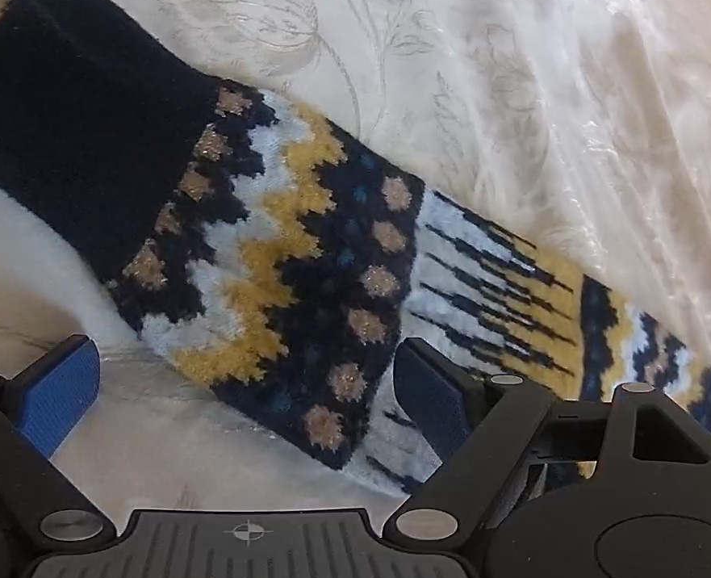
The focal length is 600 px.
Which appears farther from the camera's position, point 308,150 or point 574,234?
point 574,234

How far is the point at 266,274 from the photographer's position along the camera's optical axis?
6.13 inches

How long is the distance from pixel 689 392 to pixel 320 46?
0.235 m

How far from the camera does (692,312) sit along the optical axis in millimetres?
324

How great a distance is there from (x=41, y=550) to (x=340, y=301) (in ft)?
0.389

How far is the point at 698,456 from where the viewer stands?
80 millimetres

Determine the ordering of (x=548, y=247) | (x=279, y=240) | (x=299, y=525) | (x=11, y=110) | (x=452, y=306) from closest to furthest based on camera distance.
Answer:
(x=299, y=525) < (x=11, y=110) < (x=279, y=240) < (x=452, y=306) < (x=548, y=247)

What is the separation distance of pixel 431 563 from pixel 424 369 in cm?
7.0

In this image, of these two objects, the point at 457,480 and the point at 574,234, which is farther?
the point at 574,234

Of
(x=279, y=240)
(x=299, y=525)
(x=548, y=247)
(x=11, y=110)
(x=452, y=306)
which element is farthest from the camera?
(x=548, y=247)

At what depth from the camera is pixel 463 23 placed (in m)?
0.255

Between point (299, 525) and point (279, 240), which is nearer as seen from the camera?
point (299, 525)

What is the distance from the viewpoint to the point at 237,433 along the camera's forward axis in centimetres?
14.2

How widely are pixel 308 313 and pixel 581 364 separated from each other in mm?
116

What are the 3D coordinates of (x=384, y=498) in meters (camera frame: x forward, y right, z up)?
(0.164, 0.010, -0.059)

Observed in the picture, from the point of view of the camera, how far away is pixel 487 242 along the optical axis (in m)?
0.210

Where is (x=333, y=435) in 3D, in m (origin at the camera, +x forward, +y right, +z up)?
(0.157, -0.005, -0.039)

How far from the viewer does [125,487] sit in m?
0.118

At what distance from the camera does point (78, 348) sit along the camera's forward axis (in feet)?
0.369

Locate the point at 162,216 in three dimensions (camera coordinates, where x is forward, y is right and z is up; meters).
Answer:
(0.140, -0.047, 0.017)

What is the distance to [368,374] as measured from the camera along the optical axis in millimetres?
167

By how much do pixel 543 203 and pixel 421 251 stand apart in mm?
83

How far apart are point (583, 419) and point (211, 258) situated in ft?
0.314
